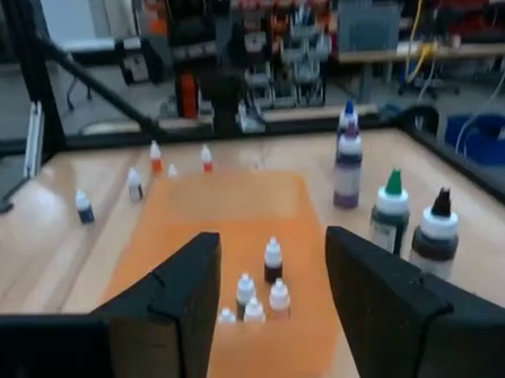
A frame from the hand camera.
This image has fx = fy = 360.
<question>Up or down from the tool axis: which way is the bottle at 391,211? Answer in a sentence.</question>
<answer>You'd move down.</answer>
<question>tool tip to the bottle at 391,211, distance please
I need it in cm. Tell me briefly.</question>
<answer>26.2 cm in a straight line.</answer>
